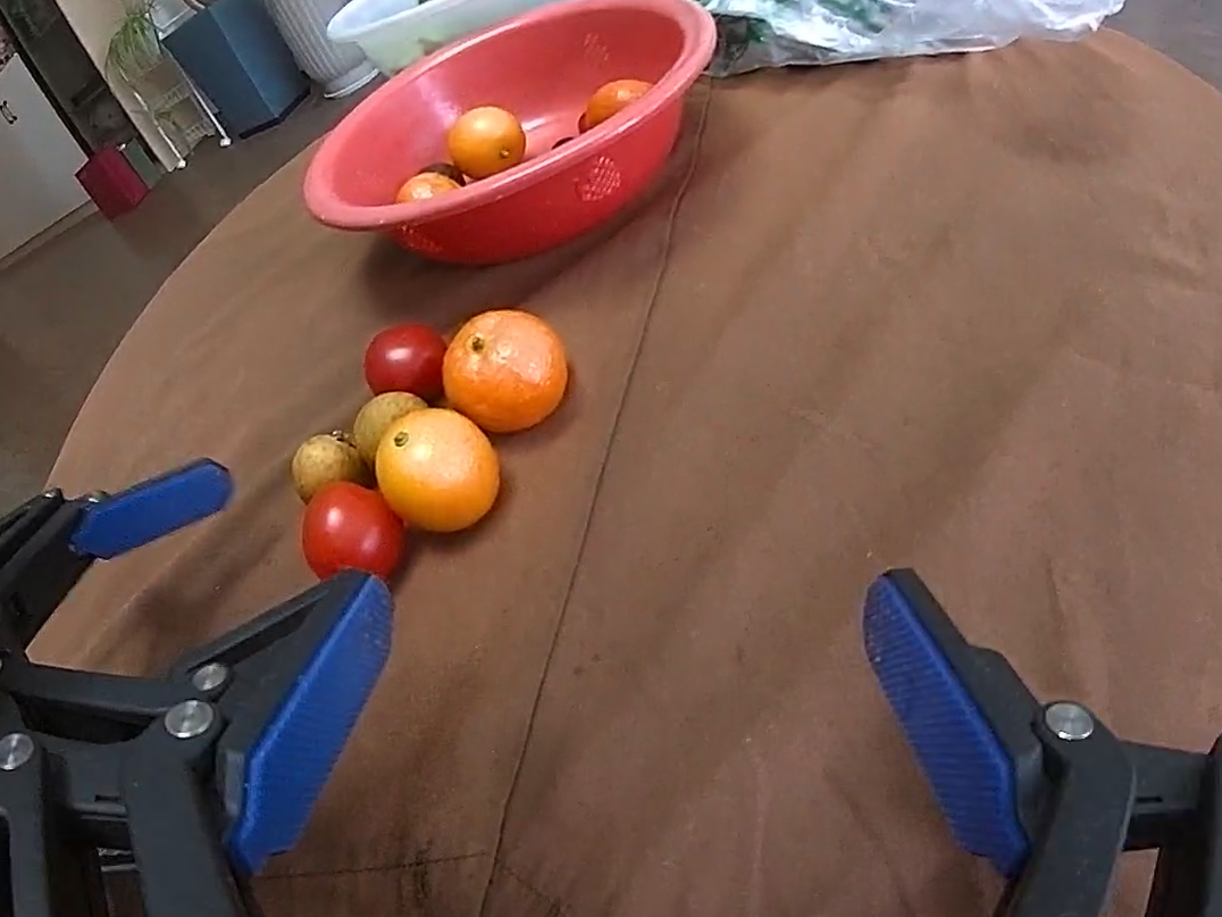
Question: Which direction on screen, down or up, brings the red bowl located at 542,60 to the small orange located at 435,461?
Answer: Down.

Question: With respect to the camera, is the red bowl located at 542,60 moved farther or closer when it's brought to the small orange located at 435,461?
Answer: Closer.

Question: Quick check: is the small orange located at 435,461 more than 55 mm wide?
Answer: No.

